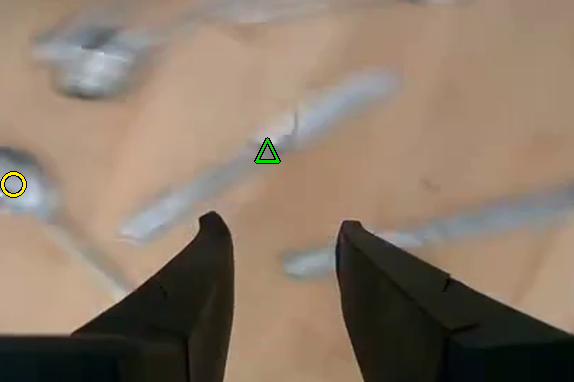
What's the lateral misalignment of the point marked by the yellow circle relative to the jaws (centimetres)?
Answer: Left 16.6 cm
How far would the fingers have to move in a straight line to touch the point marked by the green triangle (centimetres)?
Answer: 20.1 cm
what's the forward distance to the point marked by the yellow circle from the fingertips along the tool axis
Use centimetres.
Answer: 18.7 cm
